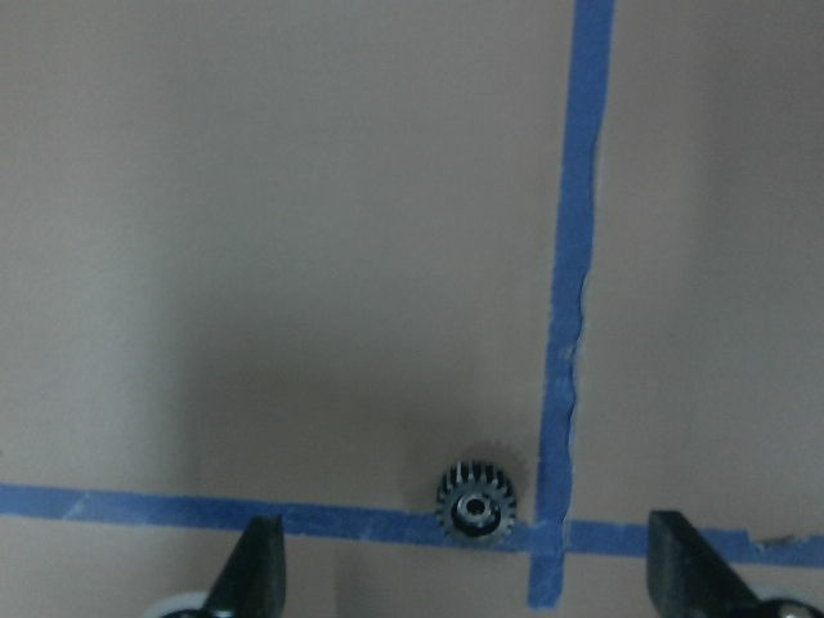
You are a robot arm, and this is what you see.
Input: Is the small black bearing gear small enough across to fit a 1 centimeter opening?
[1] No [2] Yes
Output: [1]
